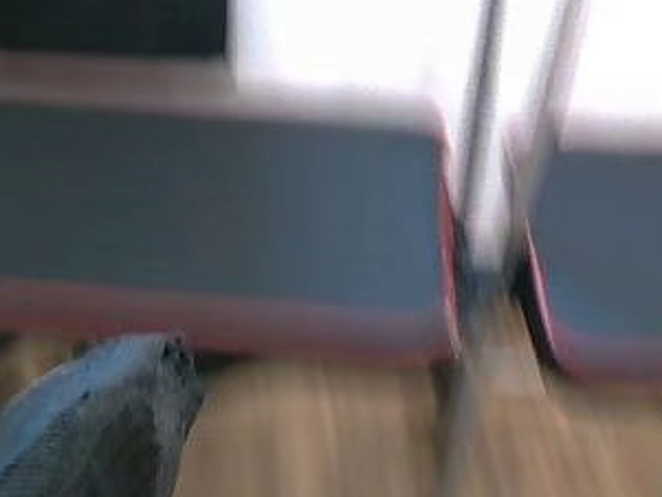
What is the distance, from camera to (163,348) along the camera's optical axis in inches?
3.94

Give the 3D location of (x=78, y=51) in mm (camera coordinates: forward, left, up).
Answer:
(953, 269, 211)

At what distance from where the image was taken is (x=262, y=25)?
3.361ft

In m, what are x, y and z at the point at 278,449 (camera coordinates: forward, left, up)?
(1.073, 0.061, -0.236)

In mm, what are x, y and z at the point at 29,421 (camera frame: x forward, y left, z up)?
(81, 27, -15)

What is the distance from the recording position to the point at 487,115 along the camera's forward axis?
0.675 metres

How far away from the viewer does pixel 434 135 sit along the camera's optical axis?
2.683 ft

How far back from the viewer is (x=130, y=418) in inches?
3.49

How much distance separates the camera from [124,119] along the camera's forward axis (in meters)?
0.780

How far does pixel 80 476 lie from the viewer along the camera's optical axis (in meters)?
0.079

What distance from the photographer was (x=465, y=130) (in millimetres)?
687

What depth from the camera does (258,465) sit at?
3.466 ft
